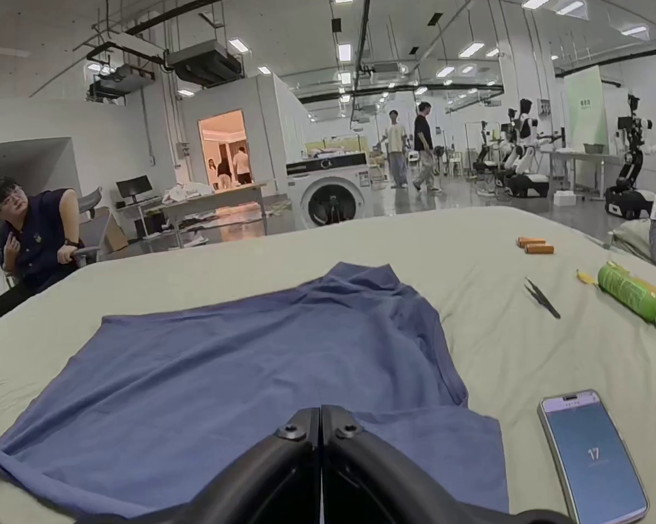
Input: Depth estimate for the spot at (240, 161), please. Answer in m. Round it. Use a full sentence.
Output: The distance from the camera to the spot at (240, 161) is 7.07 m.
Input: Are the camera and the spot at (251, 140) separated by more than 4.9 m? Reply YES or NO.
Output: YES.
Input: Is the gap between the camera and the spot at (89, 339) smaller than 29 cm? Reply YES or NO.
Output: NO.
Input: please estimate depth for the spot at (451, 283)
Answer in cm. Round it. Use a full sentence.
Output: The z-distance from the camera to the spot at (451, 283) is 55 cm.
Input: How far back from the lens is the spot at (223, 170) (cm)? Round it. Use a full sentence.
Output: Looking through the camera, the spot at (223, 170) is about 722 cm away.
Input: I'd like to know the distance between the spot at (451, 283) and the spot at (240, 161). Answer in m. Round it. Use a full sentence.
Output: distance from the spot at (451, 283) to the spot at (240, 161) is roughly 7.33 m
